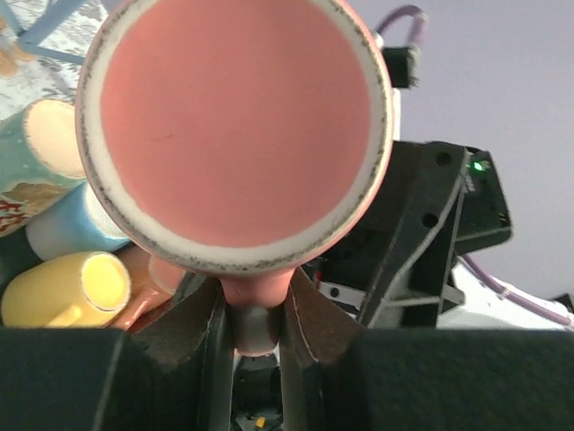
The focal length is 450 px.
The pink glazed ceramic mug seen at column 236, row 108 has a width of 5.8 cm.
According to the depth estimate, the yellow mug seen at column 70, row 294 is 37.8 cm from the camera.
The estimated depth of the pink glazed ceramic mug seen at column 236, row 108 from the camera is 8.0 cm.
